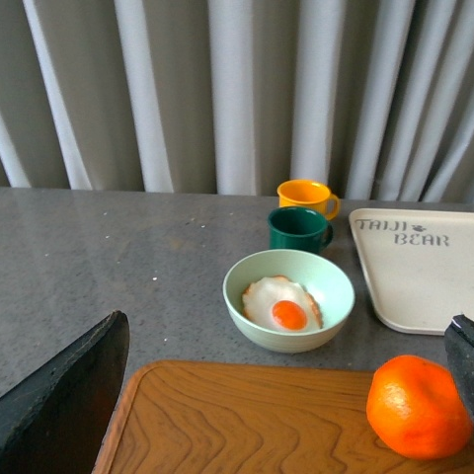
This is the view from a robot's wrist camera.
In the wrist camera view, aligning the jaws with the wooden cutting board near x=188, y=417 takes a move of 2 inches left and 8 inches down.
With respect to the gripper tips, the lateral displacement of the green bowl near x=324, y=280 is 3 inches right.
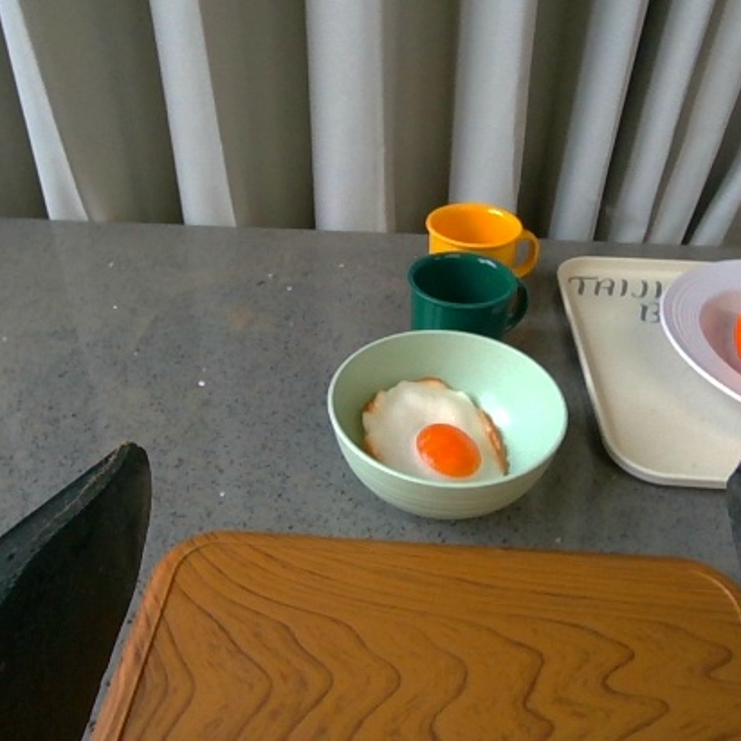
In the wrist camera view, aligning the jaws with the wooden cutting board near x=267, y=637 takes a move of 2 inches left and 9 inches down.
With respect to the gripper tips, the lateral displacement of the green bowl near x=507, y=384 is 3 inches right.
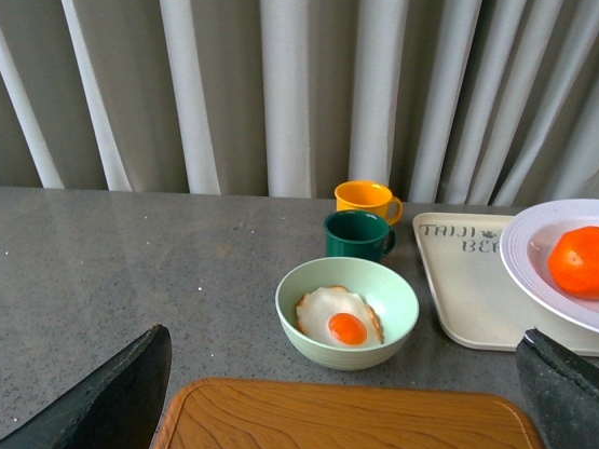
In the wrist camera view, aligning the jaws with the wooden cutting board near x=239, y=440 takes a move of 2 inches left and 9 inches down.
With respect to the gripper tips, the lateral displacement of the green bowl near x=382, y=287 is 3 inches right.
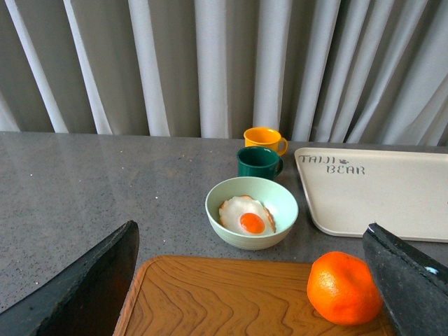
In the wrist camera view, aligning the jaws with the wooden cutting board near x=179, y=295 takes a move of 2 inches left and 8 inches down.
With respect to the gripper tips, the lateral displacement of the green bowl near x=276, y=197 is 3 inches right.
